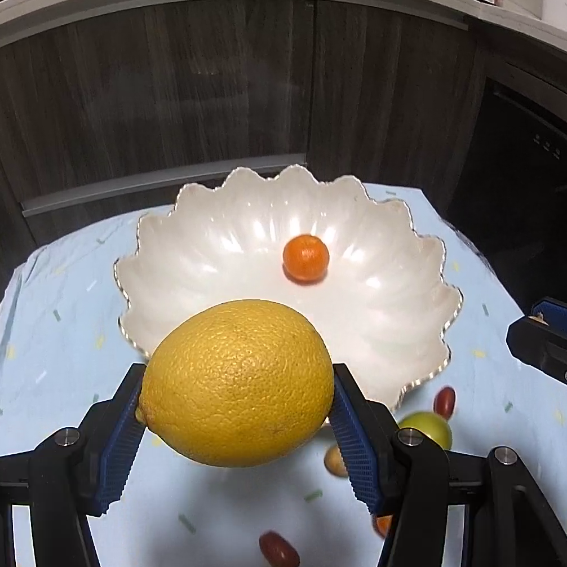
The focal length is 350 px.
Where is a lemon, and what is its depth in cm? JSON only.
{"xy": [237, 387], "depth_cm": 8.5}
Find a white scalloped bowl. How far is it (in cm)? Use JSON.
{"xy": [384, 306], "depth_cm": 30.5}
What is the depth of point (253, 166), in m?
0.635
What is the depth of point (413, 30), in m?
0.460
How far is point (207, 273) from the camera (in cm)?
34.0
